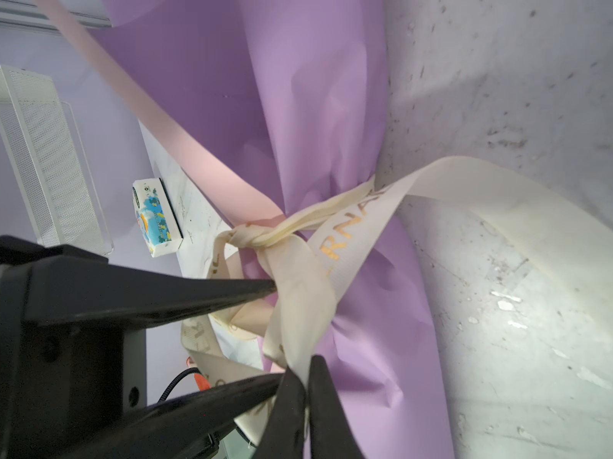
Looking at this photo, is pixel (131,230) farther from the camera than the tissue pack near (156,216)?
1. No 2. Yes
2
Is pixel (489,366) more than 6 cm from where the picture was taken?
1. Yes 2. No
1
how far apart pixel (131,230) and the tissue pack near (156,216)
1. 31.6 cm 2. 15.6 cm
2
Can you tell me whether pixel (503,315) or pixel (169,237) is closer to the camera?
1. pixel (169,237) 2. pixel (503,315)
2
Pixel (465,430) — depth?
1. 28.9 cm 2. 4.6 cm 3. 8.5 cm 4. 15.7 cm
4
